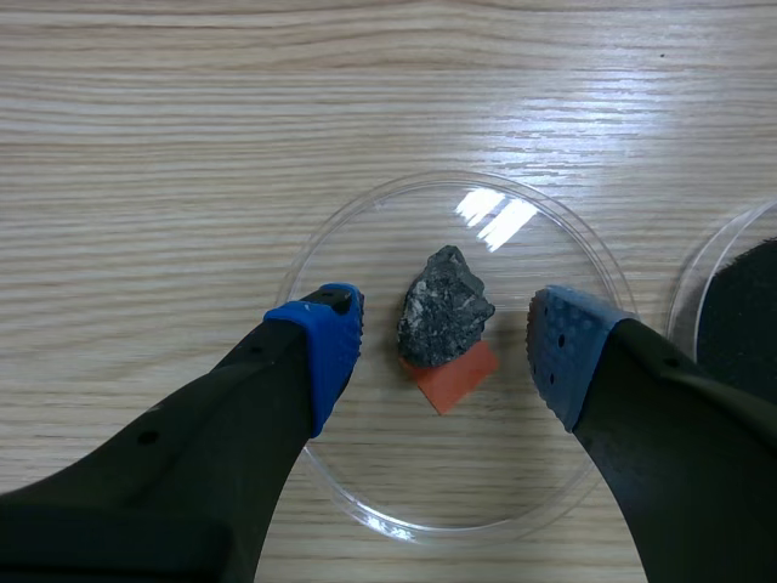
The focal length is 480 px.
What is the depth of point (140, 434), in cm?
7.4
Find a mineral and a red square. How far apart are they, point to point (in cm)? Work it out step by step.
Mineral: pixel (446, 307), depth ≈ 11.1 cm
Red square: pixel (452, 379), depth ≈ 12.6 cm
Offset in the image plane ≈ 1.9 cm
Depth offset = 12.6 - 11.1 = 1.5 cm
Distance = √(offset in the image plane² + depth offset²) = √(1.9² + 1.5²) = 2.4 cm
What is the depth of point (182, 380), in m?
0.126
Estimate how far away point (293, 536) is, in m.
0.124
